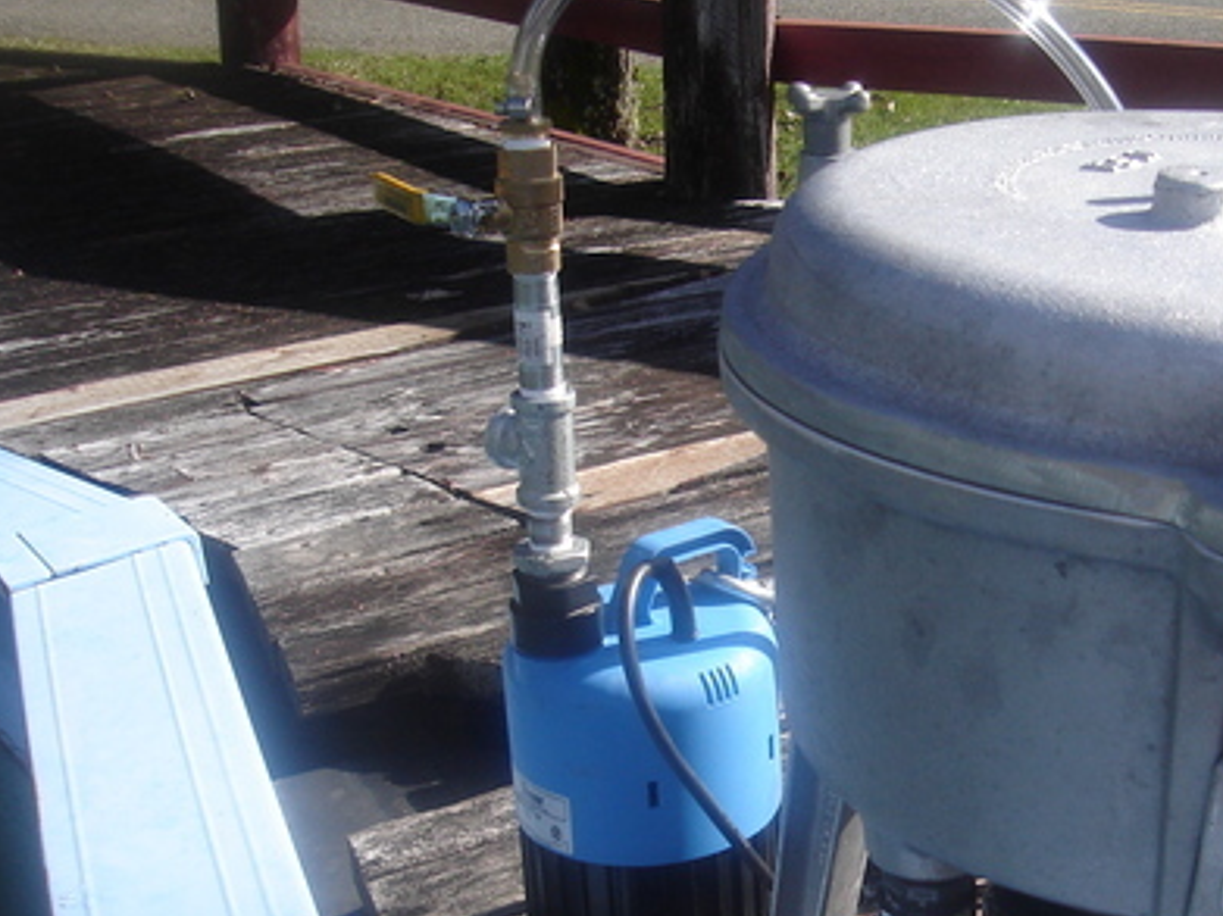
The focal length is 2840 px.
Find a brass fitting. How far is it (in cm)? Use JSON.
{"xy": [530, 198], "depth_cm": 143.7}
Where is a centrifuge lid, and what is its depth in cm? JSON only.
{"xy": [1183, 376], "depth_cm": 107.9}
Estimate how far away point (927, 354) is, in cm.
112.0
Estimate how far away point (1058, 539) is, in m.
1.092
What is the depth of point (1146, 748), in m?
1.119
